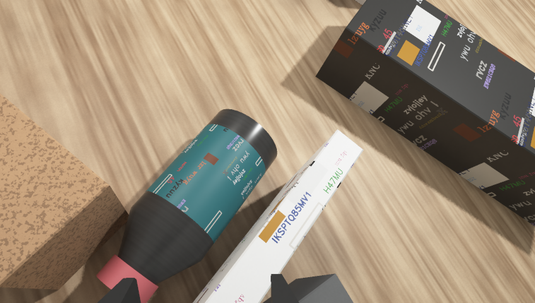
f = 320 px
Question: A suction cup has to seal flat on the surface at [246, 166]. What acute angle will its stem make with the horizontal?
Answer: 55°

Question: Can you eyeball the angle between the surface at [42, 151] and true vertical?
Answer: 90°

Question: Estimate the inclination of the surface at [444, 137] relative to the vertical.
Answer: 0°

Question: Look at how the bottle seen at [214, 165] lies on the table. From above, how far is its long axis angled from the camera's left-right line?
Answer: 57°

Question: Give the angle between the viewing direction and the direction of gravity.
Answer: 27°

